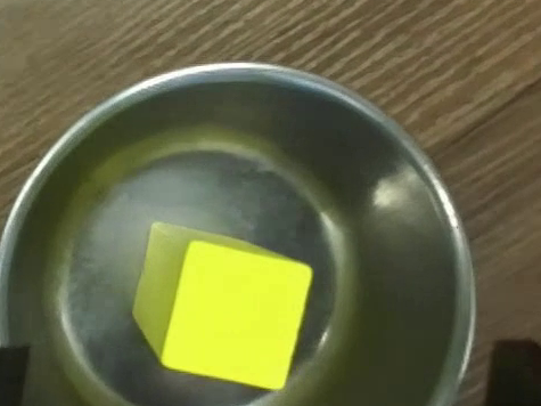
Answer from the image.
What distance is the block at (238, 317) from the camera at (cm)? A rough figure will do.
approx. 19 centimetres
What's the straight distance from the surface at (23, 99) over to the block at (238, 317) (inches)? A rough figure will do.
approx. 4 inches
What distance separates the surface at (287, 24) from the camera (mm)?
approx. 264 millimetres
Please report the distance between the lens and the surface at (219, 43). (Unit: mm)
approx. 259 millimetres
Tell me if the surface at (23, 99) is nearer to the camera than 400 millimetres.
yes
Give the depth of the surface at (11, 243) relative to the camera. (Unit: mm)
approx. 207 millimetres
